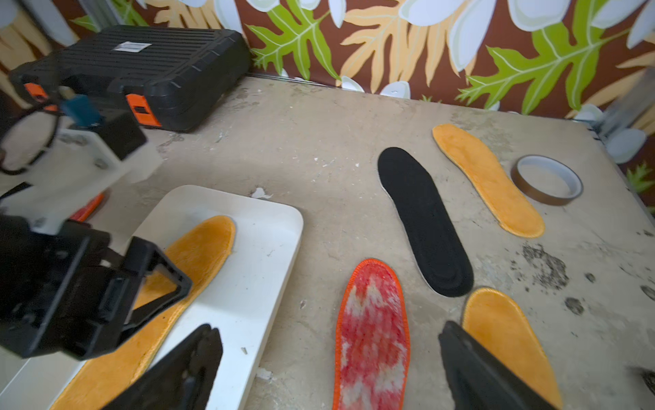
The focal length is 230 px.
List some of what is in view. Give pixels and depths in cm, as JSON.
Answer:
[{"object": "bench", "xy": [318, 141], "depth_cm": 42.3}, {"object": "red-white insole", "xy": [372, 330], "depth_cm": 23.5}]

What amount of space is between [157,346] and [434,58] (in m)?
0.605

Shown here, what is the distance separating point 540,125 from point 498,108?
0.275 feet

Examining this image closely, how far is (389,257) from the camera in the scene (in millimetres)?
289

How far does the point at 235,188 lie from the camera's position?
1.170 ft

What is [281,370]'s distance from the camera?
0.724ft

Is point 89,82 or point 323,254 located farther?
point 89,82

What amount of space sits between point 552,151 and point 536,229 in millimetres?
195

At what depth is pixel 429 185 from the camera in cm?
34.8

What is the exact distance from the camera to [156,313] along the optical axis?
17.8cm

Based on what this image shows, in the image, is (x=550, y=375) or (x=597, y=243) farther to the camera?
(x=597, y=243)

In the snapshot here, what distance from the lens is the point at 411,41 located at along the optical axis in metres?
0.453

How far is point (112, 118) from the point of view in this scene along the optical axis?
0.163m

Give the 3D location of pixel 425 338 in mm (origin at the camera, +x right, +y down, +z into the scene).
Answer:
(103, 129, 238)

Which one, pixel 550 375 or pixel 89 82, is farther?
pixel 89 82

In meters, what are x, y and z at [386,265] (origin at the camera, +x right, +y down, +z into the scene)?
(0.072, 0.068, 0.276)

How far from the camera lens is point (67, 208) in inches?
5.71

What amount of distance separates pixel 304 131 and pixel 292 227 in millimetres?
214
